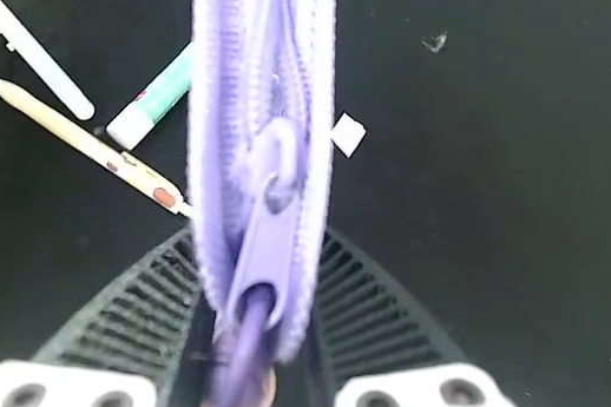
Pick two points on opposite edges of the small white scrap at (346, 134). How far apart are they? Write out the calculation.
Physical size ≈ 2.5 cm
Edge pixels: (337, 147), (357, 120)
Size in the image = sqrt((357 - 337)^2 + (147 - 120)^2) = 34 px
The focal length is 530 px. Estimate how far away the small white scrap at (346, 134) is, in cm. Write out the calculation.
Depth = focal length * physical size / size in the image = 530 * 2.5 / 34 = 39.0 cm
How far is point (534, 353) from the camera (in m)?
0.361
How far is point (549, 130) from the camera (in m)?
0.415
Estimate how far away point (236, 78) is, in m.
0.098
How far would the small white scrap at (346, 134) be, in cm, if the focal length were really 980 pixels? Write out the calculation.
Depth = focal length * physical size / size in the image = 980 * 2.5 / 34 = 72.1 cm
